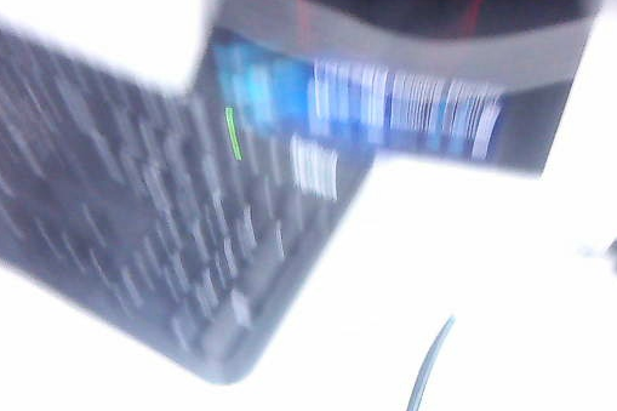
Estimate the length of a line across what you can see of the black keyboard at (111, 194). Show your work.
Real size ≈ 12.2 cm
Endpoints: (64, 294), (160, 93)
Size in pixels = √((160 - 64)² + (294 - 93)²) = 223 px
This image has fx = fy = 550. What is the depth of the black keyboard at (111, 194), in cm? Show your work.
Depth = focal length × real size / size in pixels = 550 × 12.2 / 223 = 30.1 cm
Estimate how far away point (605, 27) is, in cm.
32.9
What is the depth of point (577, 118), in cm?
30.4
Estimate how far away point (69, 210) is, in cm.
29.7
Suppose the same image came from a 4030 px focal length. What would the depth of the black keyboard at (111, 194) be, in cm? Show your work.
Depth = focal length × real size / size in pixels = 4030 × 12.2 / 223 = 220.5 cm
